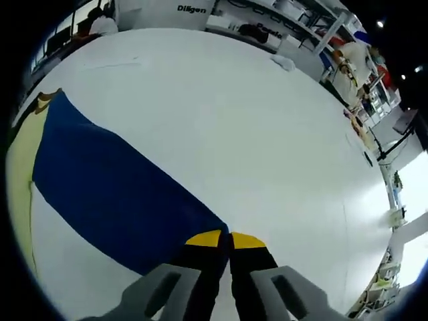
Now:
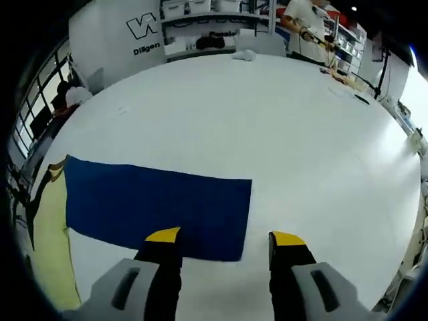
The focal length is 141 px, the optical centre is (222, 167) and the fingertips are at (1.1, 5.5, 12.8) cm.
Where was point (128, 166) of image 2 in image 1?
[112, 134]
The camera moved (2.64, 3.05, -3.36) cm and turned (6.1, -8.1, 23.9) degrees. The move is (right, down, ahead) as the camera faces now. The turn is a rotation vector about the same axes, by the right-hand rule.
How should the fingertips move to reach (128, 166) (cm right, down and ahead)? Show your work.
In image 1: (112, 134)
Lens distortion: too large to triangulate
Depth: about 17.7 cm
Right of the camera: about -14.0 cm
Down from the camera: about -0.2 cm
Offset = (right, down, depth) - fingertips = (-14.0, -0.2, 17.7) - (1.1, 5.5, 12.8) = (-15.1, -5.7, 4.9) cm
If I closed now, would that point be between the fingertips? no
